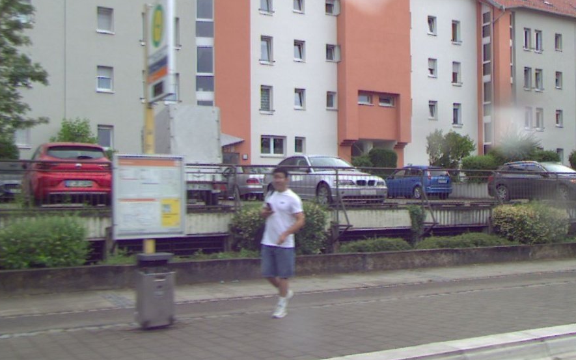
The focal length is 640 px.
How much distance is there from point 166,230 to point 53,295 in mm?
3502

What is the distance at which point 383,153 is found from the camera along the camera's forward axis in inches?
1417

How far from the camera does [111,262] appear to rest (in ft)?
35.2

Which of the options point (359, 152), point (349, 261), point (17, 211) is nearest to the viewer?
point (17, 211)

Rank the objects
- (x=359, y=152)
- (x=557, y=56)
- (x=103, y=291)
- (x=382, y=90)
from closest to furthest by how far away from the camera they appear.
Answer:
(x=103, y=291) < (x=359, y=152) < (x=382, y=90) < (x=557, y=56)

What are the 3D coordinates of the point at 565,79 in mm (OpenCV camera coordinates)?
(20416, -7058, 46461)

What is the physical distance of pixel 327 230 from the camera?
47.0 ft

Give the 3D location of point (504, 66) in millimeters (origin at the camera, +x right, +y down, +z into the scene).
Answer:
(14500, -7357, 42585)

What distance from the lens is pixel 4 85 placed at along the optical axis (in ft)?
36.0

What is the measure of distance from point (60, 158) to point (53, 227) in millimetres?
2492

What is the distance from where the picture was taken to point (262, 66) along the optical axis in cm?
3554

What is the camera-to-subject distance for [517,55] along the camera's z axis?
144 ft

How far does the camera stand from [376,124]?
3870 cm

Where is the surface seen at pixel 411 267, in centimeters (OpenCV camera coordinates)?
(256, 172, 1315)

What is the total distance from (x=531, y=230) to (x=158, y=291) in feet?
39.3

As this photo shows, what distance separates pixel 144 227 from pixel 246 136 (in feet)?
85.5

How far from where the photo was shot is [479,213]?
16886 mm

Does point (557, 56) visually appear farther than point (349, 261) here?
Yes

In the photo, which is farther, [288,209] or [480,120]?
[480,120]

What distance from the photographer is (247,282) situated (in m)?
10.9

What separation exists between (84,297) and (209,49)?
24.9 meters

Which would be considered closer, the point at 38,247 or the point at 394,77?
the point at 38,247

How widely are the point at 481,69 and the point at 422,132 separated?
21.4ft
